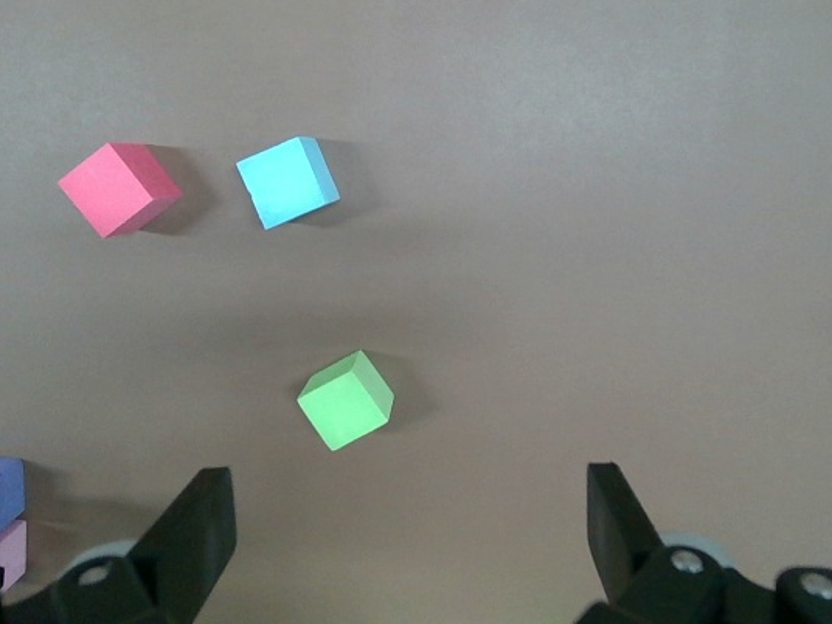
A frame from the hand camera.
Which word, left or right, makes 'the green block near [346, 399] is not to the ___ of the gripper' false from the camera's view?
Left.
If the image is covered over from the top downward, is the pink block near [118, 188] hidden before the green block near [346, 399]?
Yes.
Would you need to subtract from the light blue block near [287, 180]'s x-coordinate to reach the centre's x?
No.
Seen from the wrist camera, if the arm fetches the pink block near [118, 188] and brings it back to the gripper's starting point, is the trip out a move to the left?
Yes.
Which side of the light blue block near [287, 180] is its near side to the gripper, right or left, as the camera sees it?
Right.
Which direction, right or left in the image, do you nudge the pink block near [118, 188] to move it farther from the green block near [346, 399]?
Left.
